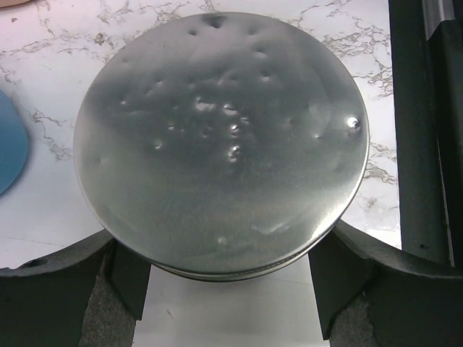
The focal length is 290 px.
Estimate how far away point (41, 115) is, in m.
0.204
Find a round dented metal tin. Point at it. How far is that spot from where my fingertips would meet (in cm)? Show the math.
Where the fingertips would meet: pixel (232, 210), depth ≈ 14.9 cm
Round dented metal tin: pixel (221, 136), depth ≈ 7.6 cm
Forward = object depth - fingertip depth = 7.6 - 14.9 = -7.3 cm
Right of the fingertips ≈ -0.2 cm
Down from the fingertips ≈ -2.9 cm
Straight-line distance = sqrt(forward^2 + right^2 + down^2) = sqrt((-7.3)^2 + (-0.2)^2 + (-2.9)^2) = 7.9 cm
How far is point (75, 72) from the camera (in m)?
0.216
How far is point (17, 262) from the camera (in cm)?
16.7
